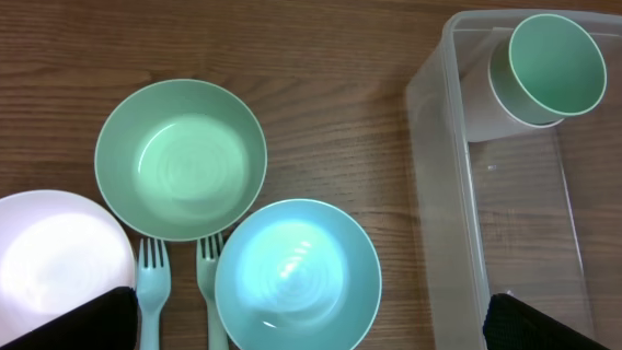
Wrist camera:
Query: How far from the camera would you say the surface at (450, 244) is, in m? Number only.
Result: 0.26
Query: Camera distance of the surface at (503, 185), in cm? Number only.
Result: 34
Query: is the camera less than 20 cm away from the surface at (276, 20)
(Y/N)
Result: N
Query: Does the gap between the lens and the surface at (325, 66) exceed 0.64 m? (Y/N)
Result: N
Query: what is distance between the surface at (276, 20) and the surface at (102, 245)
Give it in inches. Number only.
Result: 10
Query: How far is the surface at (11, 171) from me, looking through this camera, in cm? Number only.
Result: 28
